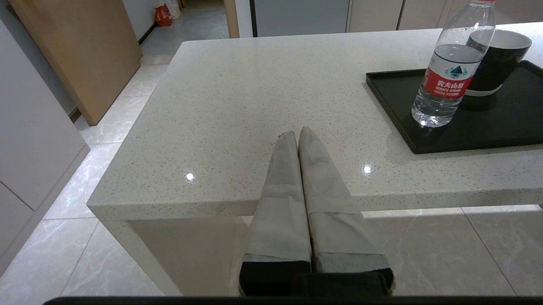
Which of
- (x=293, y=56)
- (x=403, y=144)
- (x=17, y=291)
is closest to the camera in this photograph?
(x=403, y=144)

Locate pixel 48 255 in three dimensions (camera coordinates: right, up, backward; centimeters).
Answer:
(-84.0, -37.4, -102.5)

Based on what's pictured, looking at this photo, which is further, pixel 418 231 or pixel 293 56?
pixel 418 231

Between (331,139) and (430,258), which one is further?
(430,258)

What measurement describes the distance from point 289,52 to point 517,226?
1.145 metres

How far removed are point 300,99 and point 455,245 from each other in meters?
0.935

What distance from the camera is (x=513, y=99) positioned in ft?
1.660

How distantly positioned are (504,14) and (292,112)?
5.214ft

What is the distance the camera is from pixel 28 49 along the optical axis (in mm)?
1304

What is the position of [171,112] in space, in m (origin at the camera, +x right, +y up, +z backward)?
(-0.184, 0.081, -0.503)

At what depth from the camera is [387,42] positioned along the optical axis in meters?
0.727

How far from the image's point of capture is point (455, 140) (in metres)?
0.435

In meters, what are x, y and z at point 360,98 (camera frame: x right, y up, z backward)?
(0.171, 0.111, -0.534)

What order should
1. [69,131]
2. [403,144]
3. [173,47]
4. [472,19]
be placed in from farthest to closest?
[173,47], [69,131], [403,144], [472,19]

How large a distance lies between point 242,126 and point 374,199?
0.786 ft

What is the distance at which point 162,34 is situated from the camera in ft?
9.408

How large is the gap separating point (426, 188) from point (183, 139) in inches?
14.32

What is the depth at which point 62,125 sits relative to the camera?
1297 mm

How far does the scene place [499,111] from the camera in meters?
0.483

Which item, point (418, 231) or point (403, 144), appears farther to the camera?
point (418, 231)

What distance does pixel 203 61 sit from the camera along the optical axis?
0.671 meters

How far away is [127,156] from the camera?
1.343 feet

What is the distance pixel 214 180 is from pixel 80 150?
1.373 meters
